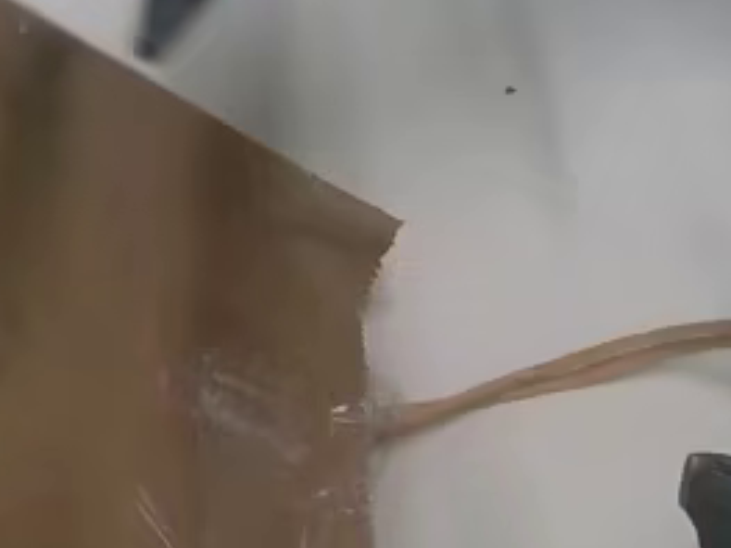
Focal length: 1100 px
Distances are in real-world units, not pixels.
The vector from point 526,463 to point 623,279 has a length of 5.9 centimetres.
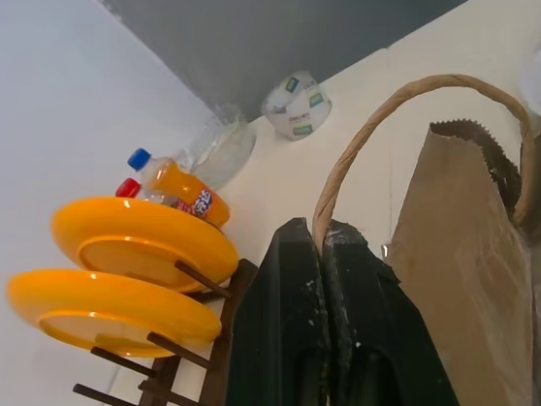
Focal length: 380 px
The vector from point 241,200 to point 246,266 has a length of 15.3 centimetres.
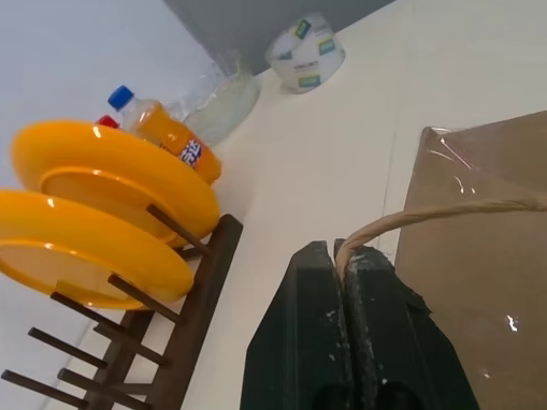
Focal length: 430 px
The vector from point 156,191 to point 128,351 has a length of 16.8 centimetres.
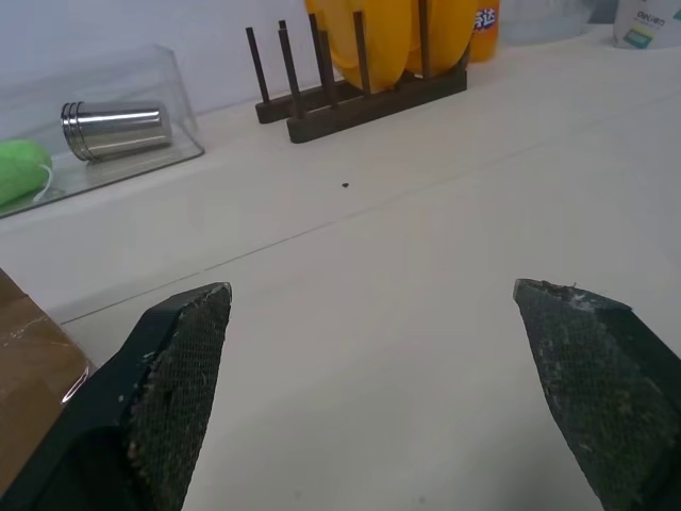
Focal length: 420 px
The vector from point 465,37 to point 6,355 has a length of 42.8 centimetres.
